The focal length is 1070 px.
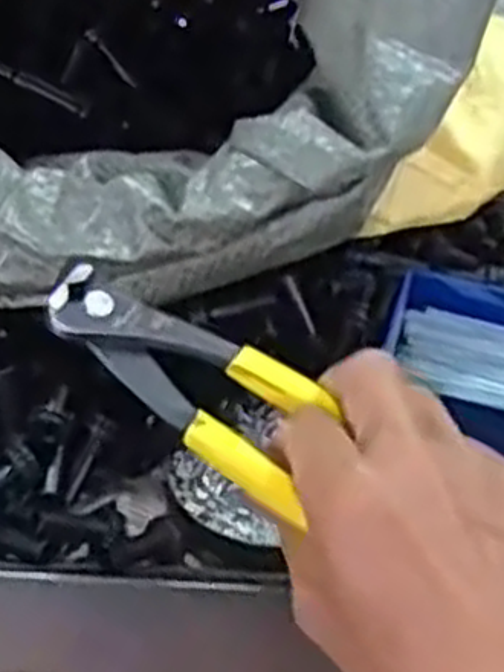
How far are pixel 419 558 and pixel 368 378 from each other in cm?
6.2

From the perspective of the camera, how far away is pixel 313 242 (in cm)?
45.8

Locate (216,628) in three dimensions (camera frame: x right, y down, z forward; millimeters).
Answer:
(-14, 105, 393)

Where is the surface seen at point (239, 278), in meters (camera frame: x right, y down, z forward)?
(-0.006, -0.025, 0.457)

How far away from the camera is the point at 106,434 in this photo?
0.440 metres

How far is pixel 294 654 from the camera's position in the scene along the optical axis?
39.6 centimetres

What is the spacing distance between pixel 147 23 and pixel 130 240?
0.248 meters

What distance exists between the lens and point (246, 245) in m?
0.438

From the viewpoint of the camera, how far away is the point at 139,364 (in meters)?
0.353

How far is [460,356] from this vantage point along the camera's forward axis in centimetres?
47.9

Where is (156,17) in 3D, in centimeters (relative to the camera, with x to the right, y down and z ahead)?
(-5.6, -18.7, 61.2)

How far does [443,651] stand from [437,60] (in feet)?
0.757

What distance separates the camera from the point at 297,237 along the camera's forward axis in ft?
1.466

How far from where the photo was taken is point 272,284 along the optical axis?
1.541ft

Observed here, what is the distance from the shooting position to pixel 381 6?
1.392 ft

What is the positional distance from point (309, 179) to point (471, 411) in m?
0.118

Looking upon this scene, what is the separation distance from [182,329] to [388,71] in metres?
0.138

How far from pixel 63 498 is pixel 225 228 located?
12.6cm
